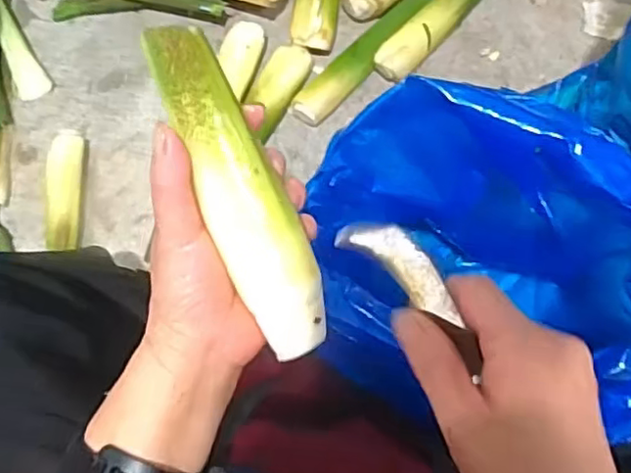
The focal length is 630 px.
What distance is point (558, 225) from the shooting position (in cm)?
57.5

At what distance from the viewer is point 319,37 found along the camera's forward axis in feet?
2.70

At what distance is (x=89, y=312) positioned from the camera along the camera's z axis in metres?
0.47

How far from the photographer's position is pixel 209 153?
1.035 feet

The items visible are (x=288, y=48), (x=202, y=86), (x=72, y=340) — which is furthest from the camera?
(x=288, y=48)

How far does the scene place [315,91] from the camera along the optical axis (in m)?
0.81

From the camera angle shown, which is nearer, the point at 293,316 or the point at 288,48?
the point at 293,316

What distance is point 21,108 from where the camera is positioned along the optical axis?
0.89 metres

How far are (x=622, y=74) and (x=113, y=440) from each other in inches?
23.85

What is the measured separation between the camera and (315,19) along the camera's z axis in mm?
816

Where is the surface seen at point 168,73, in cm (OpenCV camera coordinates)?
(-7.3, -8.3, 31.8)

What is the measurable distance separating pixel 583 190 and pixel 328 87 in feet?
1.32

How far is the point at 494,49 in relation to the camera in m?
0.84

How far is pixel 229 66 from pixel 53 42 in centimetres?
26.7

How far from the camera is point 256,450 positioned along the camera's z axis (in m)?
0.42

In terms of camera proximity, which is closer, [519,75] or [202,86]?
[202,86]

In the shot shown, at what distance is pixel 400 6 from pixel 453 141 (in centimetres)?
39.6

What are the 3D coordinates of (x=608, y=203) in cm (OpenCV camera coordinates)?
(24.0, -2.8, 49.7)

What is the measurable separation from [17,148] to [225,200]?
678 mm

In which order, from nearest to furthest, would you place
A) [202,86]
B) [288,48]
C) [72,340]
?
[202,86] < [72,340] < [288,48]

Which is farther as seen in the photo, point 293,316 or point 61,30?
point 61,30

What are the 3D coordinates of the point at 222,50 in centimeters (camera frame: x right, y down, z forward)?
(-12.3, -25.3, 84.3)

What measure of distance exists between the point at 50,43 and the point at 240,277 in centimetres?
72.3
